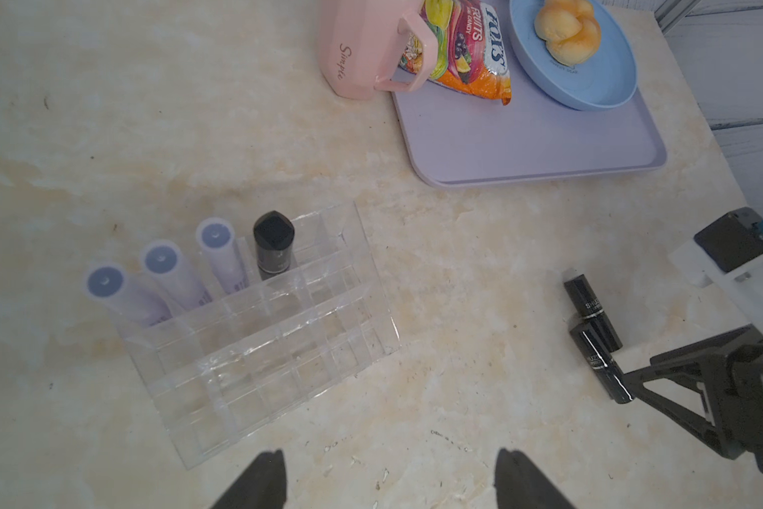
lateral correction for the organizer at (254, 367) (cm; use signs: + is right): -8.9
the organizer approach depth from the jaw tips (cm): 12.0
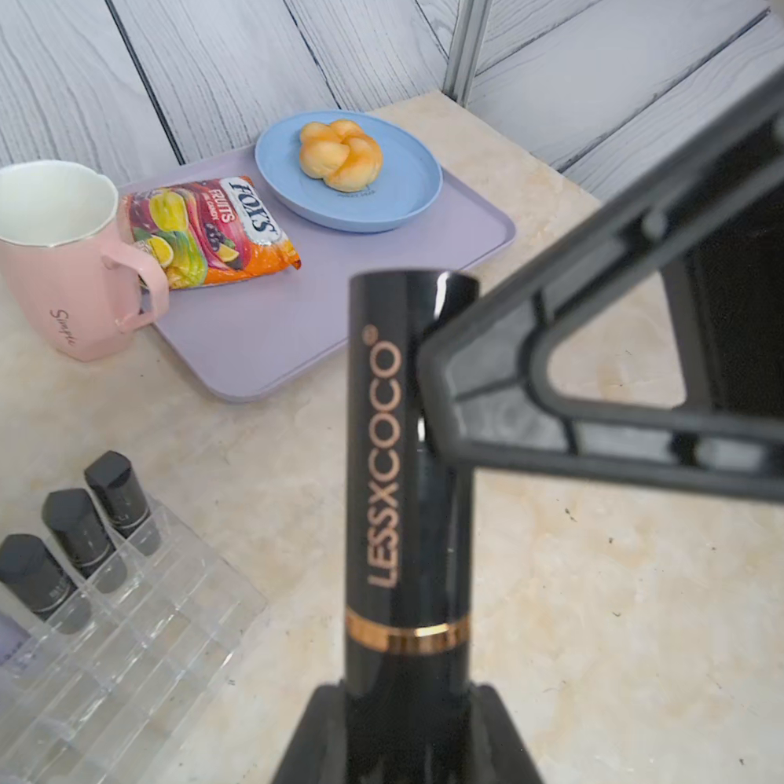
lateral correction for the glossy black lipstick (cm; count right as positive): 0.2
the pink mug approach depth from the jaw tips (cm): 25.6
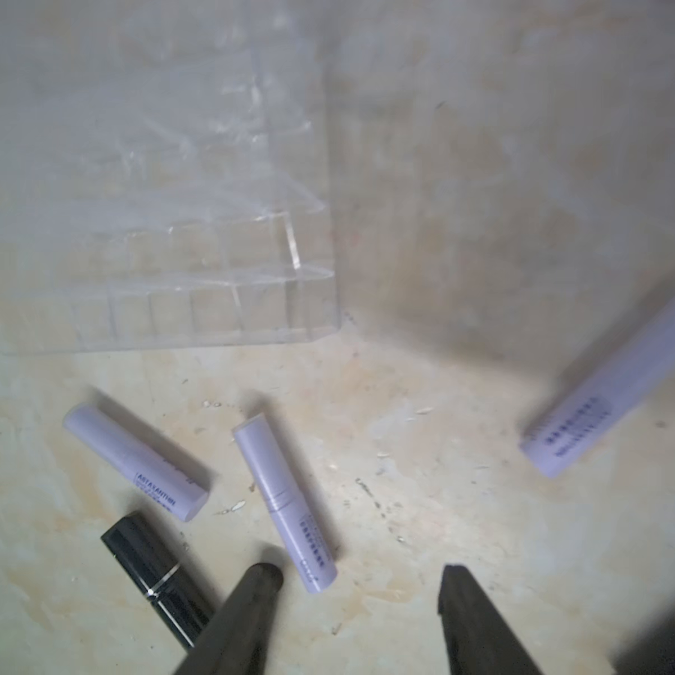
lateral correction for the lilac tube at (286, 505) (cm; use signs: + is right): -3.2
the lilac tube at (286, 505) approach depth from the jaw tips (cm): 6.6
